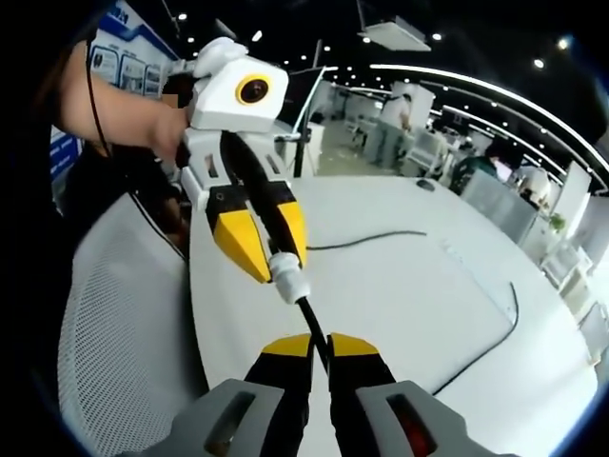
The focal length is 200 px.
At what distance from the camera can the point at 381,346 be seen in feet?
0.811

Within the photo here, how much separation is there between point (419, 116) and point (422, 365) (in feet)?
16.012

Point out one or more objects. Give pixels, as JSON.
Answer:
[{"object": "thin black cable", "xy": [311, 325]}]

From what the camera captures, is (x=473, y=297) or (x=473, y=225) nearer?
(x=473, y=297)

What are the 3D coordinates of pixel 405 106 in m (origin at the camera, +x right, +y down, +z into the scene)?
(1.601, -2.271, 2.687)

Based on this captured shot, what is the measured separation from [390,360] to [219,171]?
0.296m

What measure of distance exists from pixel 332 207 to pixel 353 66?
5.501m

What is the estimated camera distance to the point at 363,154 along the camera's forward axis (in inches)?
148.23

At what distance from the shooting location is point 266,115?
0.139m

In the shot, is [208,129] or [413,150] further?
[413,150]

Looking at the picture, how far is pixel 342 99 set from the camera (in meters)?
4.453

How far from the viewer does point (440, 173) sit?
8.486ft

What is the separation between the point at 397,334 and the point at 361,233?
249mm

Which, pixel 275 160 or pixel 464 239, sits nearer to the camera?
pixel 275 160

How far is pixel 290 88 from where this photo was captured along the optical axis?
581 millimetres

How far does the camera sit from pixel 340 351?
82 millimetres

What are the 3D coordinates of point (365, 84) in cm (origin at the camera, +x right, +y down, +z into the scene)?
(139.3, -406.7, 410.0)

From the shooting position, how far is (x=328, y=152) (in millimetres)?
3637
